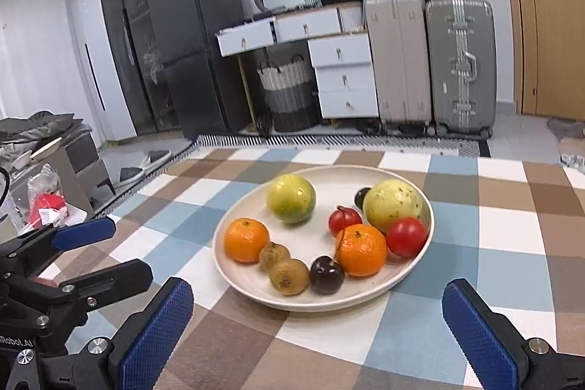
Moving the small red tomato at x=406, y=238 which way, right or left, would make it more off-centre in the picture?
right
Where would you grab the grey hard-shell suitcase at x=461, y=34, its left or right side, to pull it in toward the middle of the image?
left
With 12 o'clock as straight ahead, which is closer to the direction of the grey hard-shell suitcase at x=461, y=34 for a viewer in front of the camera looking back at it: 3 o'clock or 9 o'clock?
9 o'clock
